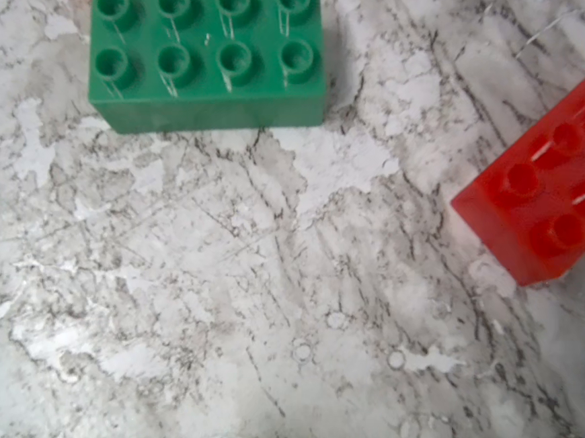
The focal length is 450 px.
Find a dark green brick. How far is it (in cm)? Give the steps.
Location: (204, 59)
Edge pixels: (90, 61), (323, 54)
Span in pixels = √((323 − 90)² + (61 − 54)²) = 233 px
True span ≈ 6.2 cm
Depth = focal length × true span ÷ span in pixels = 450 × 6.2 ÷ 233 = 12.0 cm
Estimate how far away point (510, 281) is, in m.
0.134
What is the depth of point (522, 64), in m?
0.146
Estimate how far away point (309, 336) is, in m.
0.130
